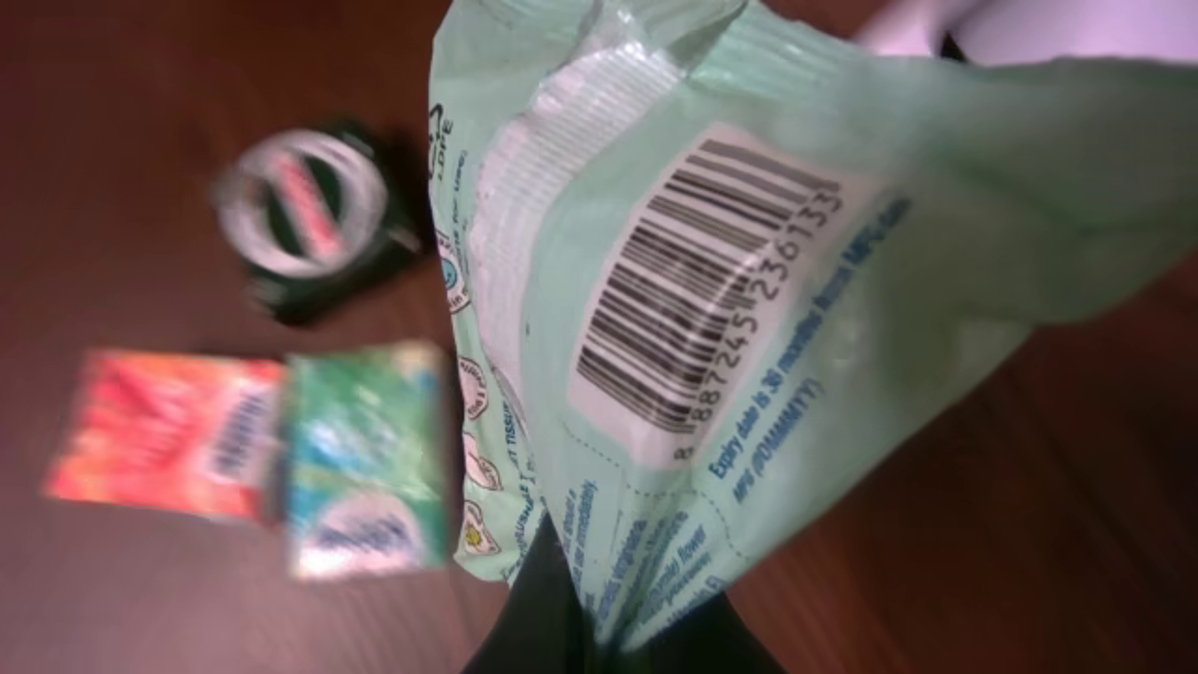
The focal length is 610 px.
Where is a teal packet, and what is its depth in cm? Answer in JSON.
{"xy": [364, 394], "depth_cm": 20.2}
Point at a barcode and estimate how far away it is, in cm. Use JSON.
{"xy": [684, 291], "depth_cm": 5.9}
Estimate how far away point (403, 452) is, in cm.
19.7
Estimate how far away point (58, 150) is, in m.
0.270
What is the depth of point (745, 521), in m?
0.061
